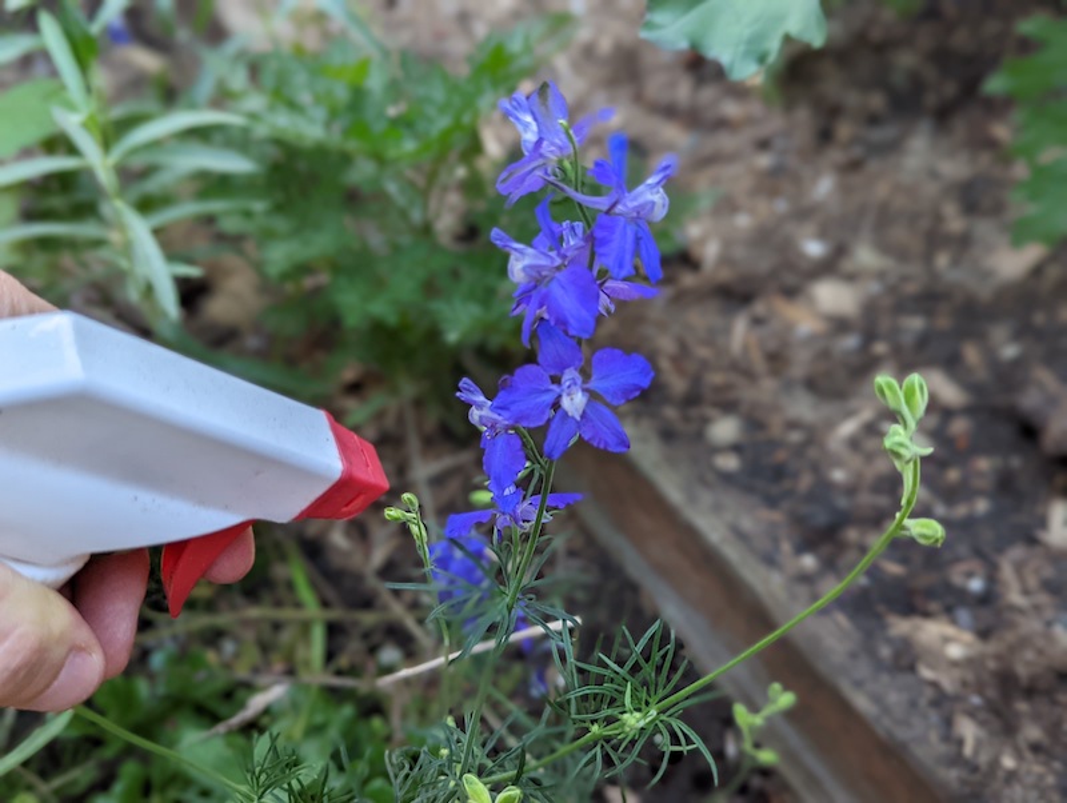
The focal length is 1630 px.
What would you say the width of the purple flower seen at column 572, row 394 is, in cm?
~3.5 cm
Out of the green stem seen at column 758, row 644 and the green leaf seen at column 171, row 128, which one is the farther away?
The green leaf
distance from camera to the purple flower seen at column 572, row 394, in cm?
~37.8 cm
